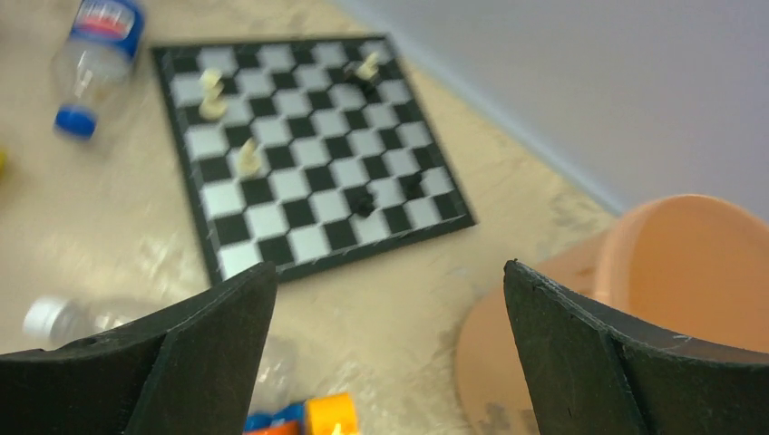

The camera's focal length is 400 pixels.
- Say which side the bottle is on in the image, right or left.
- left
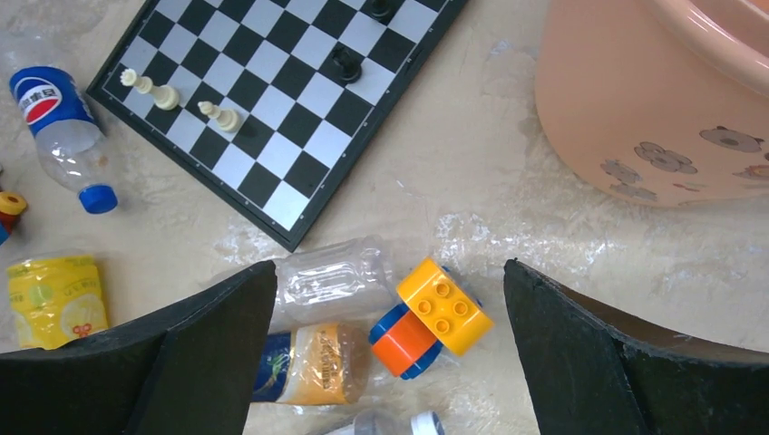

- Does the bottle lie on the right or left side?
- left
